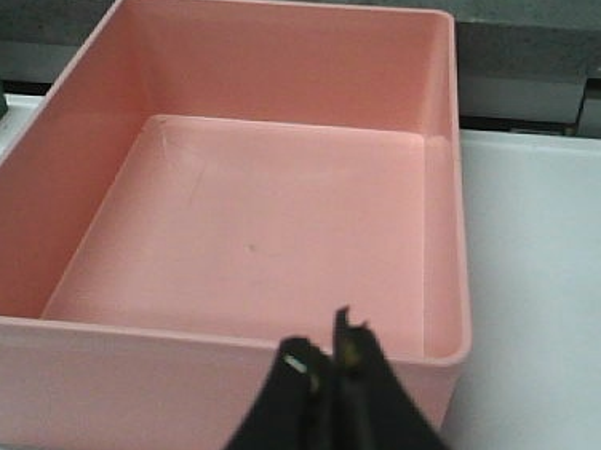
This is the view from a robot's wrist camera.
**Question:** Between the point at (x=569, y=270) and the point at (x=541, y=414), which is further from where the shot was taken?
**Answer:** The point at (x=569, y=270).

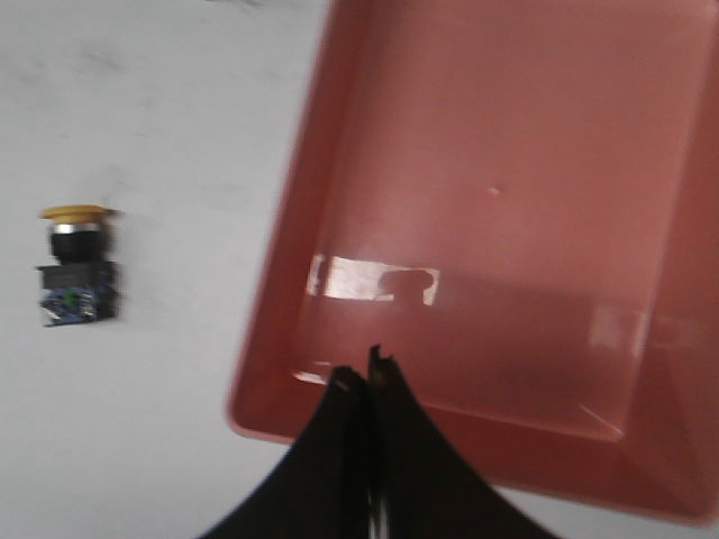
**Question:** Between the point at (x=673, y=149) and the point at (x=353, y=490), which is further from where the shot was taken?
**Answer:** The point at (x=673, y=149).

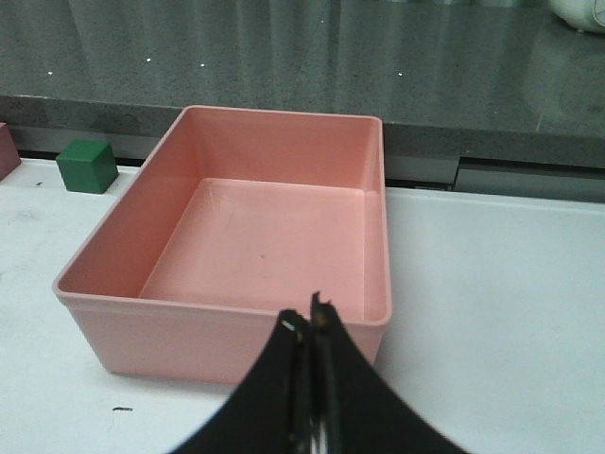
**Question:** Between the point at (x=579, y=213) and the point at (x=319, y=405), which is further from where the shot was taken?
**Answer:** The point at (x=579, y=213).

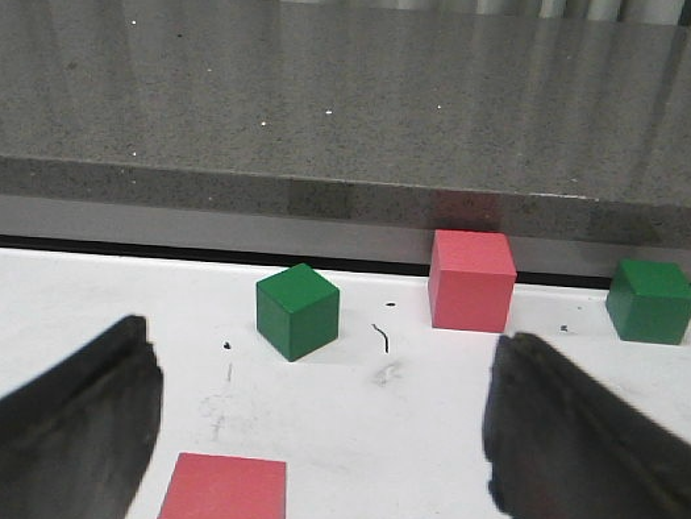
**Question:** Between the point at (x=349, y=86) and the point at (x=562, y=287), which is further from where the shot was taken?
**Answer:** The point at (x=349, y=86).

